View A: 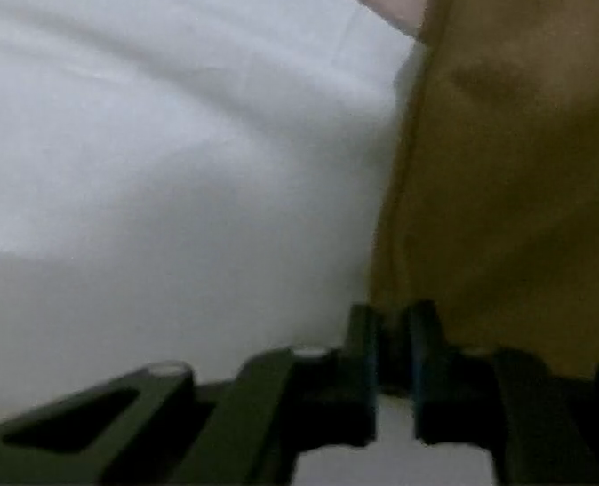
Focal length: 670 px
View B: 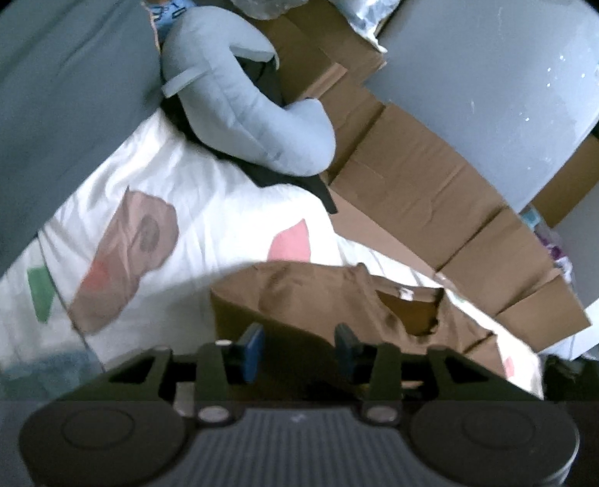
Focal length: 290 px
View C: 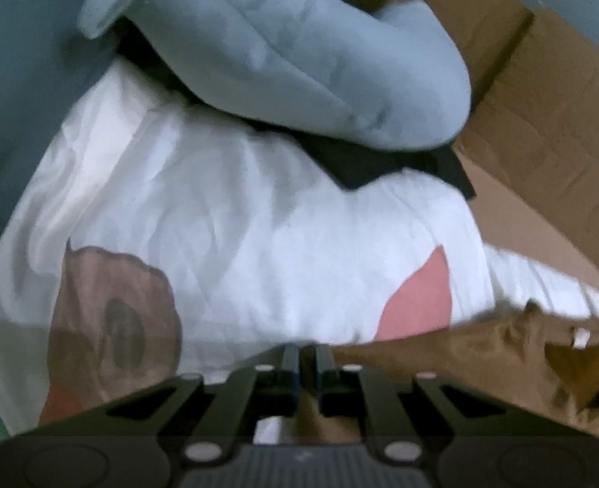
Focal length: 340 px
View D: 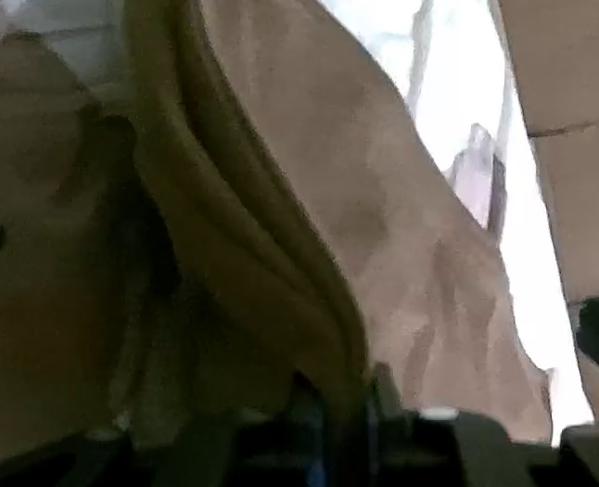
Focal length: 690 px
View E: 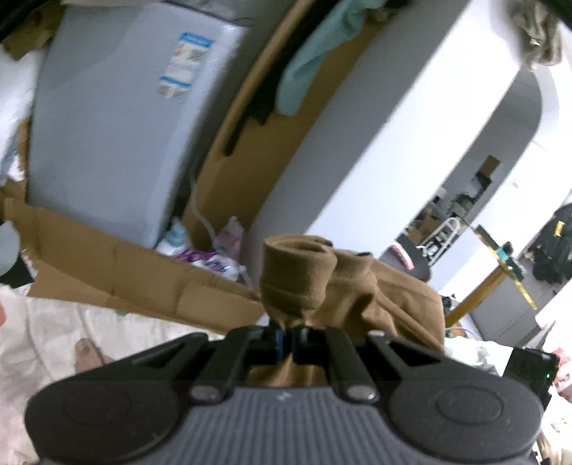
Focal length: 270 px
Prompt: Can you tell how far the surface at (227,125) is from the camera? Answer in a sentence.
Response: The camera is 65.2 cm from the surface at (227,125).

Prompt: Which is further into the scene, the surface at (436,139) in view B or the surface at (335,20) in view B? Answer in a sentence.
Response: I'd go with the surface at (436,139) in view B.

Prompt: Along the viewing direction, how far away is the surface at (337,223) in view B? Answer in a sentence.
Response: The depth is 49.5 cm.

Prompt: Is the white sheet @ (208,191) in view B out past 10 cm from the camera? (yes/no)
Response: Yes.

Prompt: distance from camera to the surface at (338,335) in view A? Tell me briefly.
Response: Maybe 18.2 cm.

